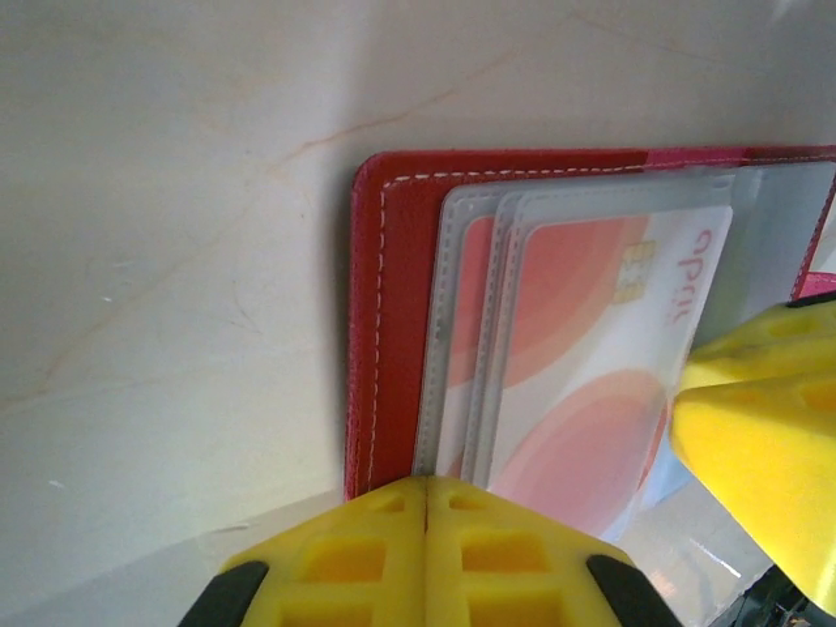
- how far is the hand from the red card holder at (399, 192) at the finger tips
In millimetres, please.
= 57
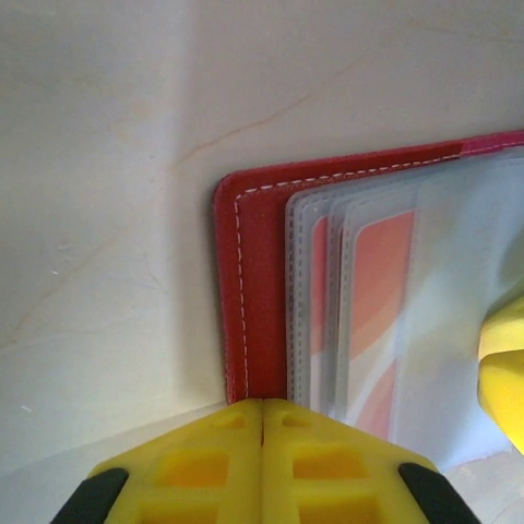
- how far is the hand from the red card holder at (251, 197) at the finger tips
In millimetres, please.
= 50
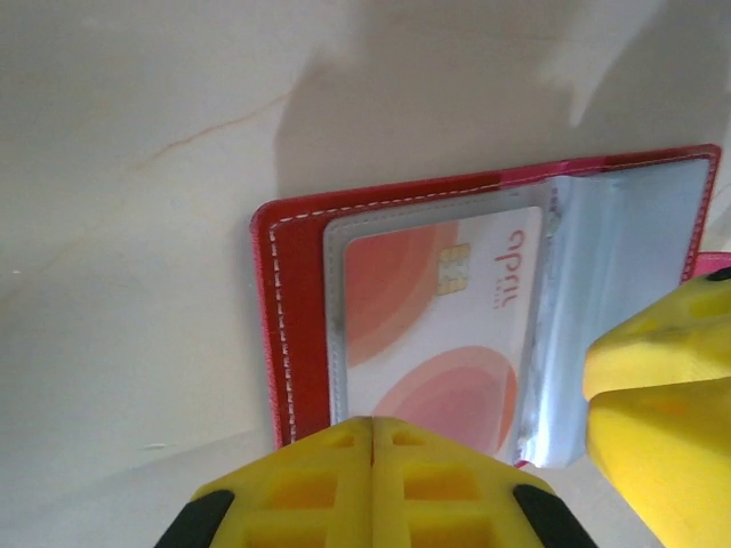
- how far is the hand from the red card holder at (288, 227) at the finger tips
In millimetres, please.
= 47
